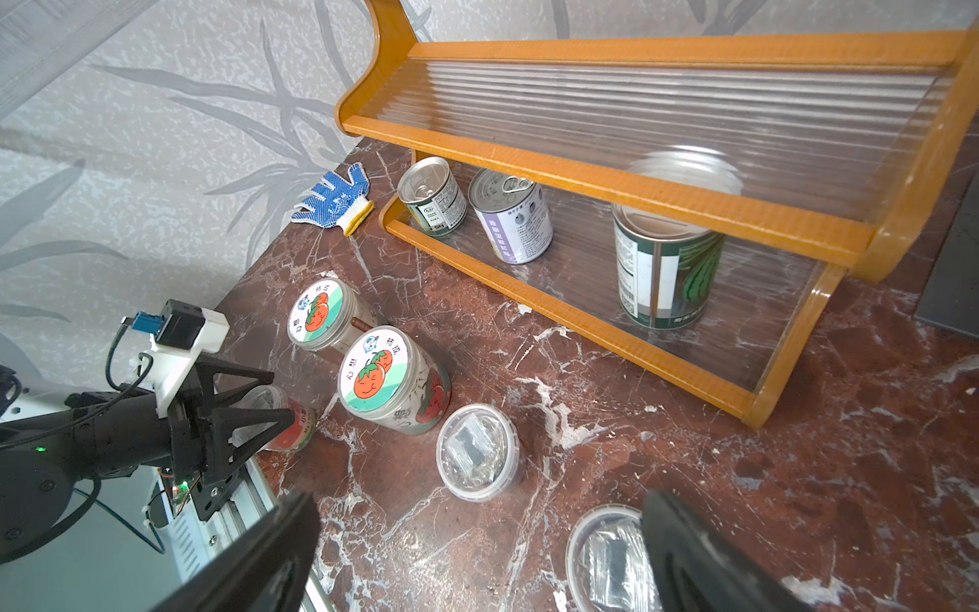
- Is the purple-labelled can located at <508, 202> less than 20 centimeters from where the fingers end?
= nope
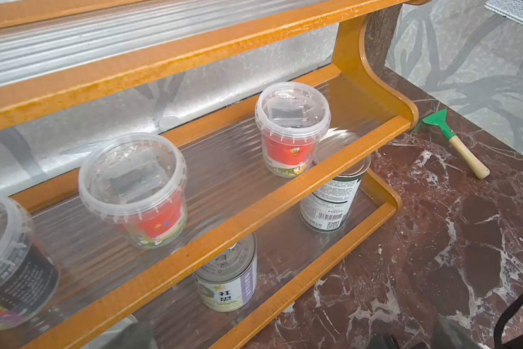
- Is the red-labelled cup located at <291, 107> less than 10 centimeters from where the fingers end?
= nope
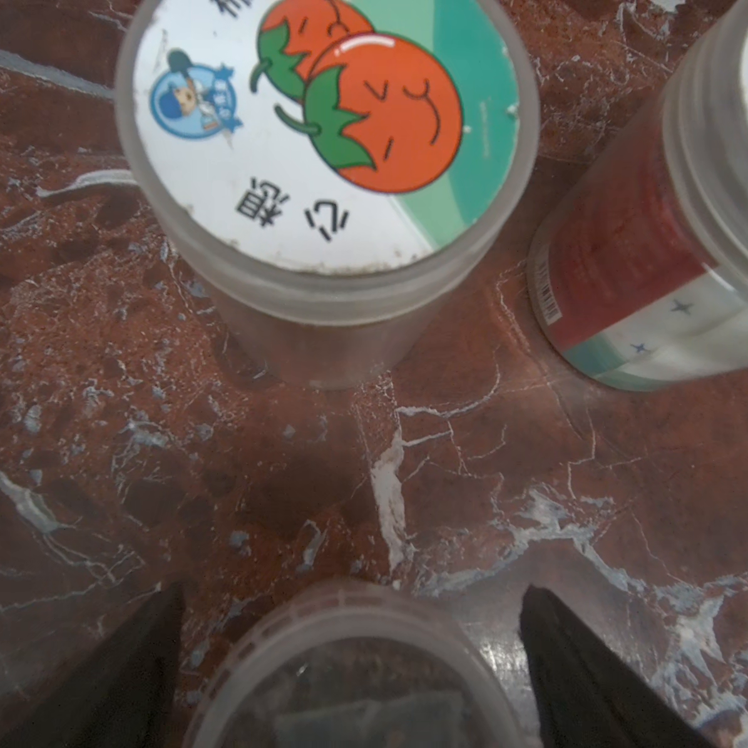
- Is the tall can located at <328, 131> less than 5 centimeters from where the fingers end?
= nope
